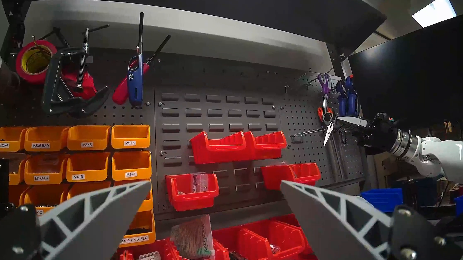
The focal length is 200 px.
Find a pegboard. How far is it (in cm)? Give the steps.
Position in the image: (194, 94)
Opposite edges: (164, 53), (191, 215)
Size in pixels = √((191 − 164)² + (215 − 53)²) = 164 px
Real size ≈ 52.1 cm
Distance = focal length × real size ÷ size in pixels = 200 × 52.1 ÷ 164 = 63.5 cm
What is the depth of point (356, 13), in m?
0.730
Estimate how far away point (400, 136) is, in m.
0.475
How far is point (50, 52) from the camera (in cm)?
43.3
